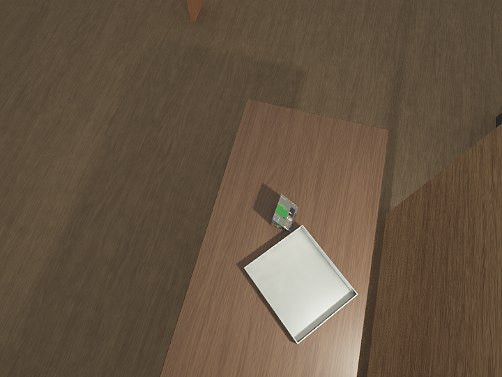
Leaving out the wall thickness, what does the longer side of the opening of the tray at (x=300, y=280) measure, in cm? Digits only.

26

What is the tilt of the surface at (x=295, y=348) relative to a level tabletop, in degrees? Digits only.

0

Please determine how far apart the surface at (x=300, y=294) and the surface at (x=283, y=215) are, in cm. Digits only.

24

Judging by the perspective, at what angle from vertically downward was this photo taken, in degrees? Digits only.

21

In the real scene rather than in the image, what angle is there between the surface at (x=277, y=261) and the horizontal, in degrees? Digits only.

0

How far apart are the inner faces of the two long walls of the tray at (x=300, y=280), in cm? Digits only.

22

